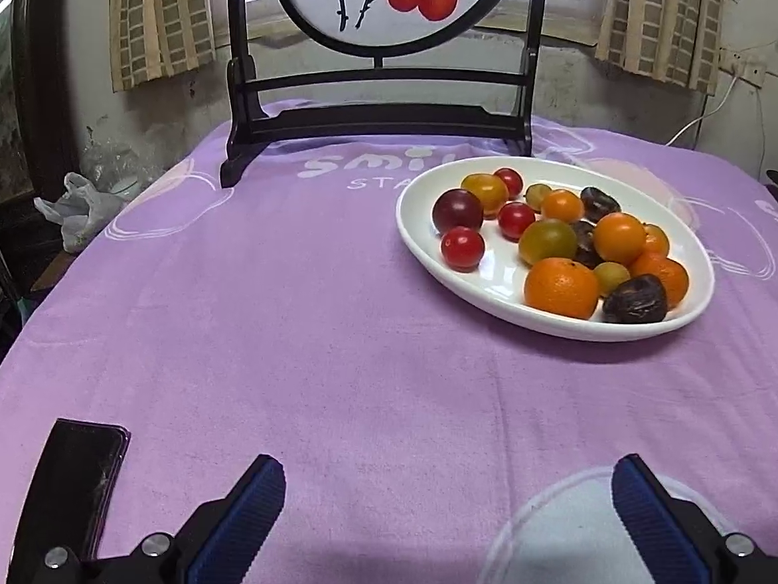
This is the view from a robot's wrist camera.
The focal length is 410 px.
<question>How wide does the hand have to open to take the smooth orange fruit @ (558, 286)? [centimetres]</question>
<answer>The real-world width of the smooth orange fruit @ (558, 286) is close to 4 centimetres.</answer>
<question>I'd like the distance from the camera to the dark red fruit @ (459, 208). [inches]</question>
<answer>The estimated depth of the dark red fruit @ (459, 208) from the camera is 11 inches.</answer>
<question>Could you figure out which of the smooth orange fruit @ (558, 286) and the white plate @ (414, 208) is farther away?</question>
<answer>From the camera's viewpoint, the farther of the smooth orange fruit @ (558, 286) and the white plate @ (414, 208) is the white plate.</answer>
